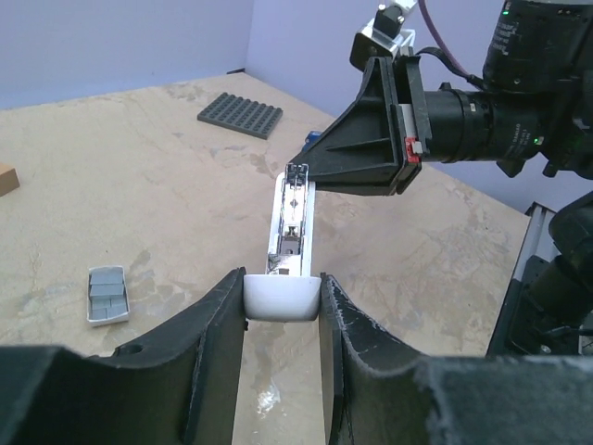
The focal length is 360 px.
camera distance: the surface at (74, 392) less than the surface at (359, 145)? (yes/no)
yes
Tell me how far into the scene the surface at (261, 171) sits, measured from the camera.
54.7cm
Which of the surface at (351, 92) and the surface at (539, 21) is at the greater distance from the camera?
the surface at (351, 92)
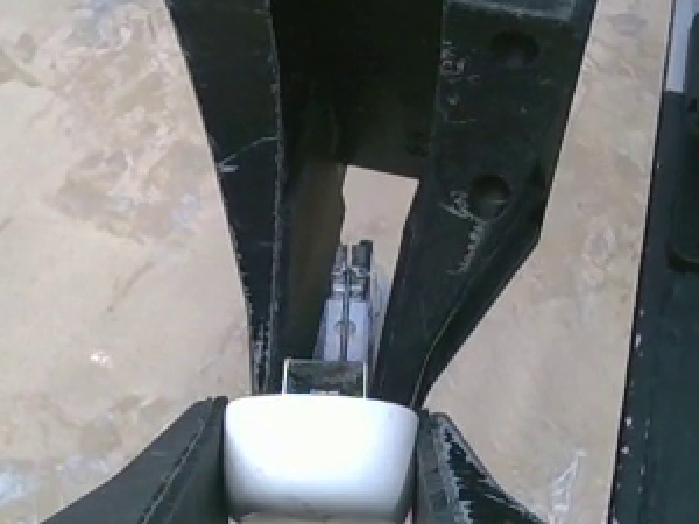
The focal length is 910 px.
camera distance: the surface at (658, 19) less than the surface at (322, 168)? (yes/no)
no
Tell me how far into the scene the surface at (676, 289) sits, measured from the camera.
42.3cm
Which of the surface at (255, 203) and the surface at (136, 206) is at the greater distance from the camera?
the surface at (136, 206)
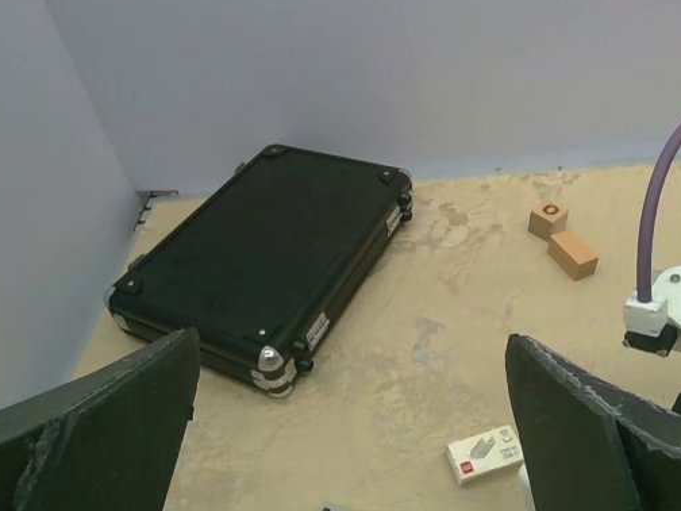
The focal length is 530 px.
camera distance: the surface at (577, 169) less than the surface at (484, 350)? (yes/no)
no
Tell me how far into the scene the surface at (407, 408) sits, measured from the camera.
45.2cm
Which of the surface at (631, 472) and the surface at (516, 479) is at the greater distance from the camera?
the surface at (516, 479)
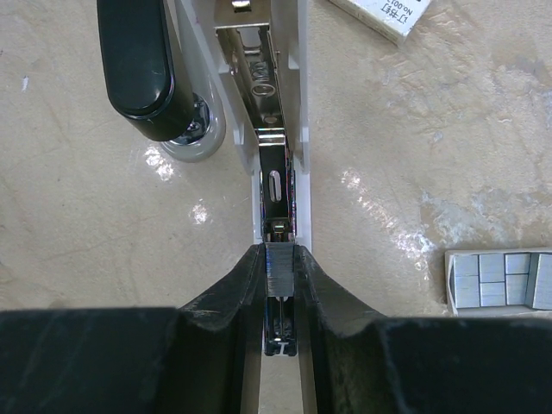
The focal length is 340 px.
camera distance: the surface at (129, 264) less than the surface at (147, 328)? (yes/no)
no
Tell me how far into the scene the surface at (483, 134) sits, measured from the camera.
17.1cm
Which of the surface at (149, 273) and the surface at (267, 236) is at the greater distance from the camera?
the surface at (149, 273)
